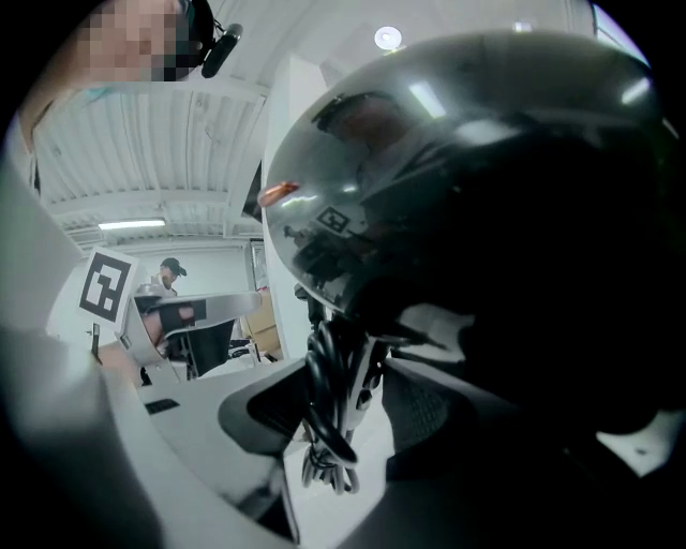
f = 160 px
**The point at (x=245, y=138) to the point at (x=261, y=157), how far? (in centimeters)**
26cm.

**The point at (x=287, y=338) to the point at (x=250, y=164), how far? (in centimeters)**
195cm.

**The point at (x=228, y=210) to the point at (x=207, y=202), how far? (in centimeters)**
36cm.

